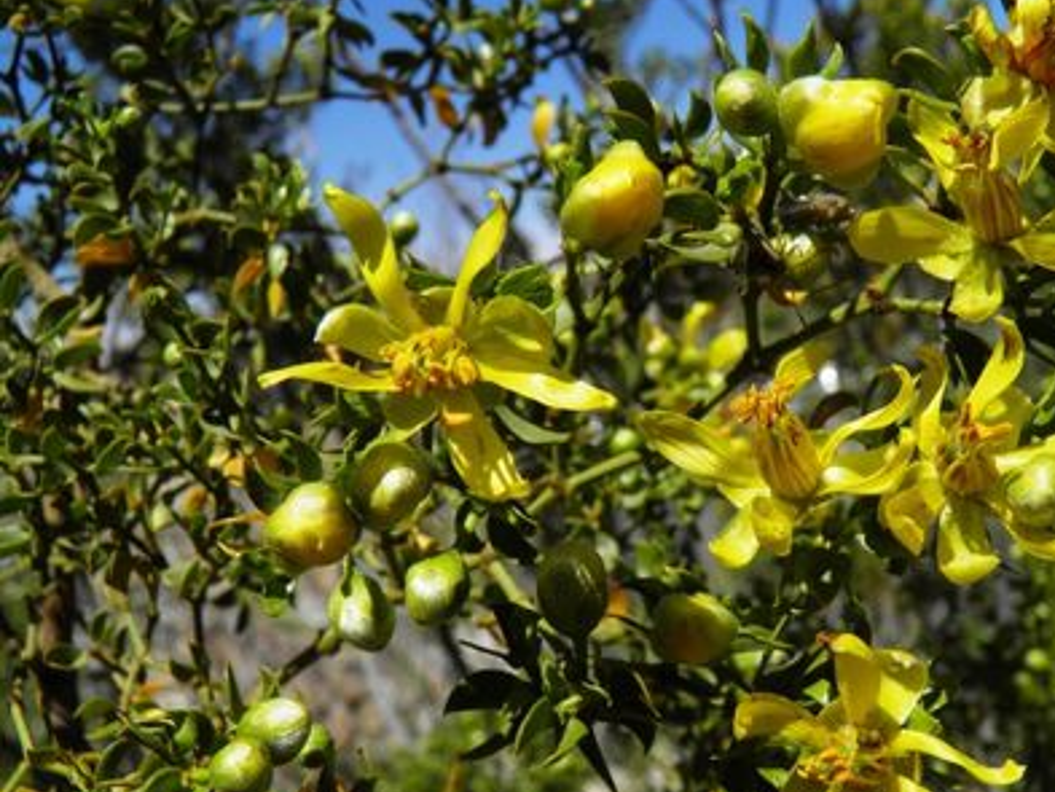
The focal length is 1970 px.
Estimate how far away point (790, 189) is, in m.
0.14
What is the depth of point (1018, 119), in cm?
13.2
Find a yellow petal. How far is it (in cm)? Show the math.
Position in the image: (374, 256)
Endpoints: (334, 186), (412, 331)
Size in pixels = √((412 - 334)² + (331 - 186)²) = 165 px
Physical size ≈ 1.1 cm
Distance = focal length · physical size / size in pixels = 1970 · 1.1 / 165 = 13.1 cm
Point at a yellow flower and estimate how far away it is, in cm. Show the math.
Position in the image: (441, 350)
Endpoints: (326, 194), (527, 484)
Size in pixels = √((527 - 326)² + (484 - 194)²) = 353 px
Physical size ≈ 2.4 cm
Distance = focal length · physical size / size in pixels = 1970 · 2.4 / 353 = 13.4 cm
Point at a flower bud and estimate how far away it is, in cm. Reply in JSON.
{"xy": [838, 127], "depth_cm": 12.7}
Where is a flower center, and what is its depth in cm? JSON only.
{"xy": [779, 441], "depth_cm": 13.9}
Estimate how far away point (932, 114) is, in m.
0.14
